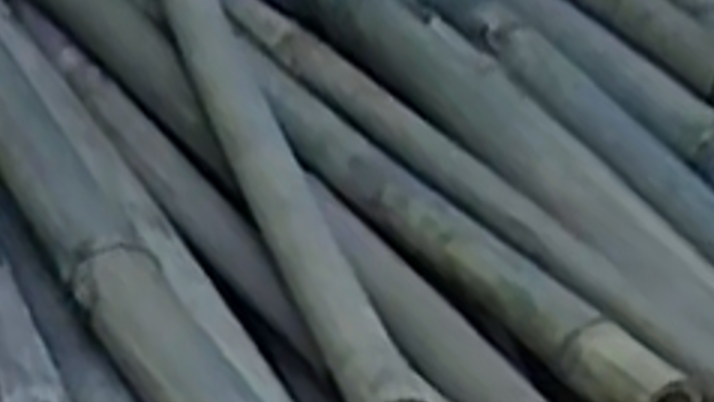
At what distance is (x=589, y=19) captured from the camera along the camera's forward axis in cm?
86.5

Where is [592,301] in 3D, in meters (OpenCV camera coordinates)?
(0.092, 0.040, 0.678)

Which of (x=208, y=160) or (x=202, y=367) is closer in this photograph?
(x=202, y=367)

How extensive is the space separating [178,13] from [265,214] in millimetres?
176

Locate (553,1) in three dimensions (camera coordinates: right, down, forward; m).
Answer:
(0.099, -0.101, 0.876)

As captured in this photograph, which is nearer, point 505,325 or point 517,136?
point 505,325

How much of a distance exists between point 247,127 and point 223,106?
2.7 cm

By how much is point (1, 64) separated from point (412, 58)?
0.198 metres

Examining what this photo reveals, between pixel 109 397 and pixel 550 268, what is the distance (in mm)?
184

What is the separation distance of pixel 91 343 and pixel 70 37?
261mm

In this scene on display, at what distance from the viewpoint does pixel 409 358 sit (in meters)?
0.673

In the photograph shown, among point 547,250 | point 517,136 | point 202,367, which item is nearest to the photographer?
point 202,367

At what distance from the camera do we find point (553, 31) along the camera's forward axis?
0.861m

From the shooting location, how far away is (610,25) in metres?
0.865

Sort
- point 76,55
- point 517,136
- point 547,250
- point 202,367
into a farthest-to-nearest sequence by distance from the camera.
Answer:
1. point 76,55
2. point 517,136
3. point 547,250
4. point 202,367

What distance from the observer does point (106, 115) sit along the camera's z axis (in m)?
0.854

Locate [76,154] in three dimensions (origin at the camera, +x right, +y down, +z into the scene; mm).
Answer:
(-125, -21, 796)

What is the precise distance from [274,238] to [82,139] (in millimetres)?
147

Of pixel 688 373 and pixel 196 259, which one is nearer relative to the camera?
pixel 688 373

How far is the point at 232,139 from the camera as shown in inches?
30.50

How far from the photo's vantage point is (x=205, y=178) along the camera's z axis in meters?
0.805

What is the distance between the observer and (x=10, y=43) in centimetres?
90.3

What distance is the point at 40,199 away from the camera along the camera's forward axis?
76.2 centimetres
